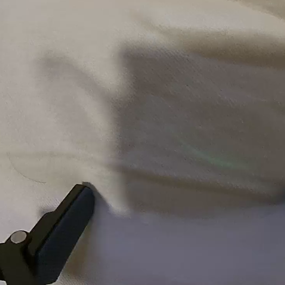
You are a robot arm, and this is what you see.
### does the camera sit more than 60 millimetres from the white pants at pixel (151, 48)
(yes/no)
Yes.

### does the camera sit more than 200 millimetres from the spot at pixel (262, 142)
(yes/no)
No.

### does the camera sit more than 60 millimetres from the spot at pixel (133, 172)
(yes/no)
Yes.

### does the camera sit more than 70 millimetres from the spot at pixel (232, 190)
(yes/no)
Yes.

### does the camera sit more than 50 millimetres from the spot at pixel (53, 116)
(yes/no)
Yes.

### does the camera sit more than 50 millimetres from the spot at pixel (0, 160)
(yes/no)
Yes.

